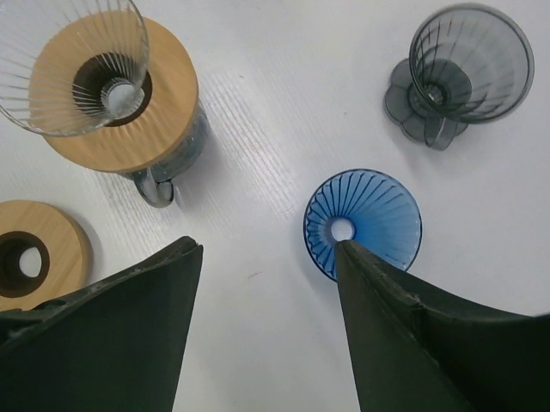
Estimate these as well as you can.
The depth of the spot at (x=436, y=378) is 2.4 inches.
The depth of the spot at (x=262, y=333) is 13.0 inches.
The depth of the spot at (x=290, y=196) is 13.6 inches.
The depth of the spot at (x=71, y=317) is 2.4 inches.
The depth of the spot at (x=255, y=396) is 12.8 inches.
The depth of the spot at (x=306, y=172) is 13.7 inches.
